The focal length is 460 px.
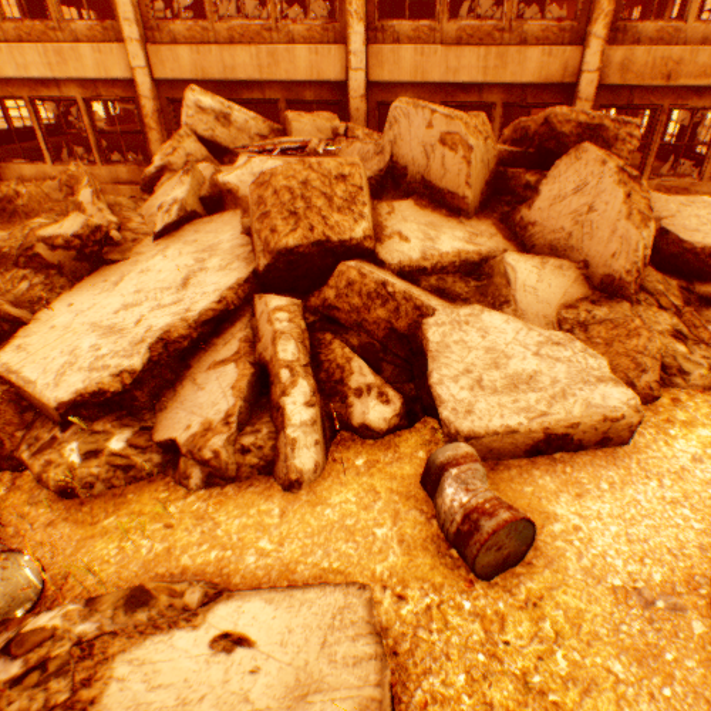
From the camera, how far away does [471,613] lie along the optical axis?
9.63 ft

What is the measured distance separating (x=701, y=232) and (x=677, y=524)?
17.1ft

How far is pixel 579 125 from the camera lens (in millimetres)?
6979

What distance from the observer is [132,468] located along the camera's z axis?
4747mm

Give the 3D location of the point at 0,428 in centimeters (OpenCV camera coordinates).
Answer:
(-397, 83, 541)

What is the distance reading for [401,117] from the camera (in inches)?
257

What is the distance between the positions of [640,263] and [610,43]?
662 centimetres

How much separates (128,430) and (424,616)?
357 cm

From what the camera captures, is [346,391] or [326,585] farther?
[346,391]

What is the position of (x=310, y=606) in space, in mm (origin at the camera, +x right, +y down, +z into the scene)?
(-281, 1639, 2989)

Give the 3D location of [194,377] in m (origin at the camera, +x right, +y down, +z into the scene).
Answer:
(-1.81, 0.25, 5.31)

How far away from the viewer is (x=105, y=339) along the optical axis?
5.55m

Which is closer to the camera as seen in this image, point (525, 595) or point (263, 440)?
point (525, 595)

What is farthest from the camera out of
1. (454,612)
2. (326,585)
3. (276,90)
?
(276,90)

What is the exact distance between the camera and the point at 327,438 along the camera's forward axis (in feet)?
14.7

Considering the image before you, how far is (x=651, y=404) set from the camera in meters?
4.78

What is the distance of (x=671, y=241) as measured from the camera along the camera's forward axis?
6.59 metres

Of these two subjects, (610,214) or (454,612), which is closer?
(454,612)

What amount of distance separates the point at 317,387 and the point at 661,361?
407cm

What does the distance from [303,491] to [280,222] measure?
3.22 meters

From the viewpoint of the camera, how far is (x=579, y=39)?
30.4ft

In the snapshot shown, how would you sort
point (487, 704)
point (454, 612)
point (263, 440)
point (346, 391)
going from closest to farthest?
point (487, 704)
point (454, 612)
point (263, 440)
point (346, 391)

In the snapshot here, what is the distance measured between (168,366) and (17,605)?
103 inches
